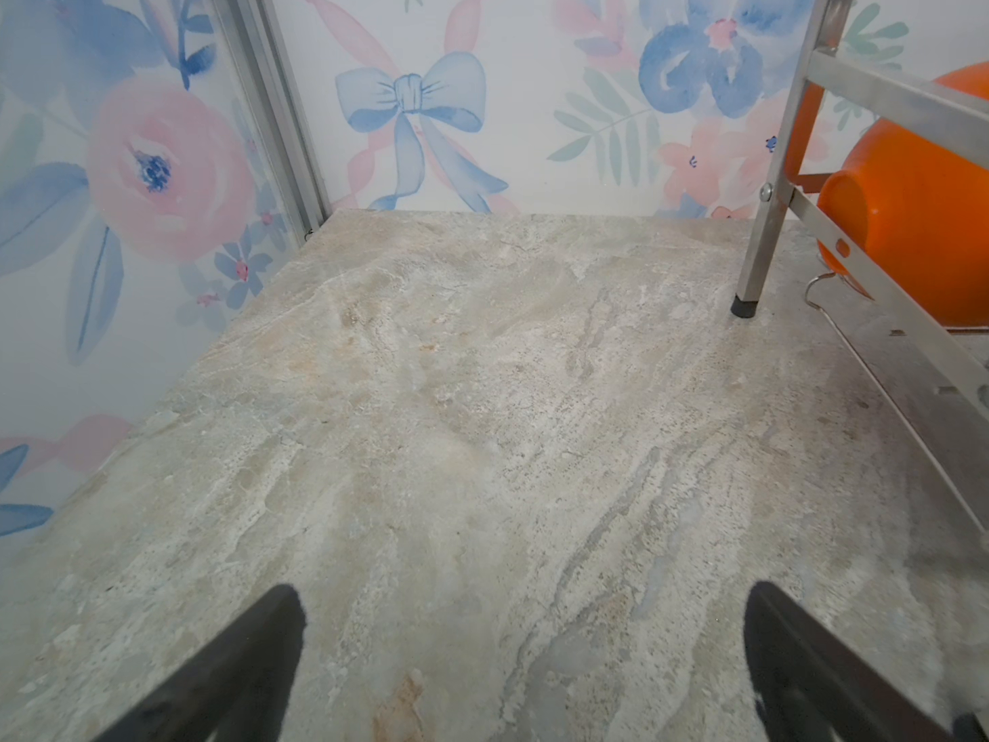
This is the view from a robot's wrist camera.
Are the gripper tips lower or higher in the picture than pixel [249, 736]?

Higher

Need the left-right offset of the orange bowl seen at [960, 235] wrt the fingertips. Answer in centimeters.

19.0 to the right

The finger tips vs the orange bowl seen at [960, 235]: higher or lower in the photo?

Lower

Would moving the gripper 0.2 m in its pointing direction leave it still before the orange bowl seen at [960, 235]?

No

